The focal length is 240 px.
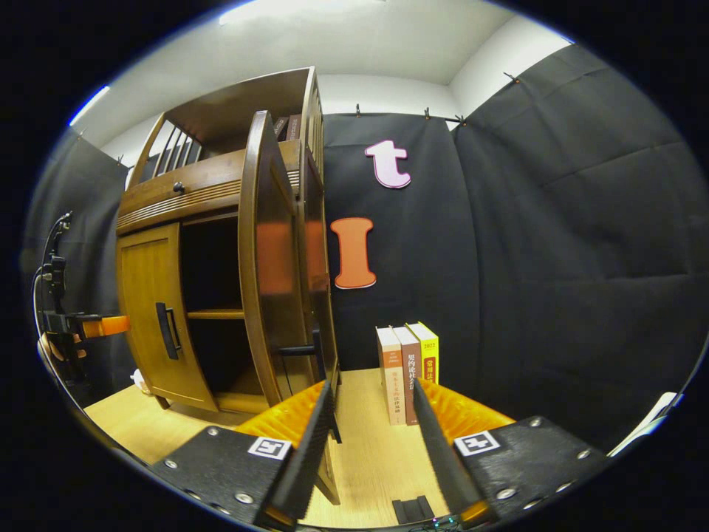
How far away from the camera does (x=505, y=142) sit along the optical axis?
767mm

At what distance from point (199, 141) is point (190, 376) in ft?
3.638

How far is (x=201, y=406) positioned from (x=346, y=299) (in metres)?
0.740

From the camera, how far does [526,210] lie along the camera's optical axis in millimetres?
726

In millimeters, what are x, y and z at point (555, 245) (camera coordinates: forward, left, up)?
(607, -698, 87)

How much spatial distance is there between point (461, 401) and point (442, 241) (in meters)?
1.011

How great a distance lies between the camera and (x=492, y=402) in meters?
0.823

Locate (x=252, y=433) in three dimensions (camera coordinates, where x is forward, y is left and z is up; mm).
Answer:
(74, 48, -85)

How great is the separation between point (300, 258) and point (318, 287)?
0.531 ft

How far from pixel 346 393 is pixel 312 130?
0.969 meters

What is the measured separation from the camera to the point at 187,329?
1.434 feet

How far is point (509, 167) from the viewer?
0.775 meters

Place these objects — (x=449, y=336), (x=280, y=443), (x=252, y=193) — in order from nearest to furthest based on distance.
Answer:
1. (x=280, y=443)
2. (x=252, y=193)
3. (x=449, y=336)

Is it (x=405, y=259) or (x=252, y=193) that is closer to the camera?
(x=252, y=193)

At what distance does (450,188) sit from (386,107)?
0.947 meters

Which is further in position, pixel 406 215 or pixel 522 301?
pixel 406 215

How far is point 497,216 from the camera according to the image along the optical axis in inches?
35.25

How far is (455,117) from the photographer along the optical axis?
1.116 metres

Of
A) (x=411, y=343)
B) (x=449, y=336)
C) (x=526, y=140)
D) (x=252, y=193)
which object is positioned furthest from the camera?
(x=449, y=336)

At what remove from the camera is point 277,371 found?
0.152 meters

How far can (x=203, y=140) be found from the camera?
80.1 centimetres

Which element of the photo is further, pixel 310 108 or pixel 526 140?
pixel 526 140

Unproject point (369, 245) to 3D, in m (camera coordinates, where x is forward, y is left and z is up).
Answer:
(1.018, -0.065, 0.100)
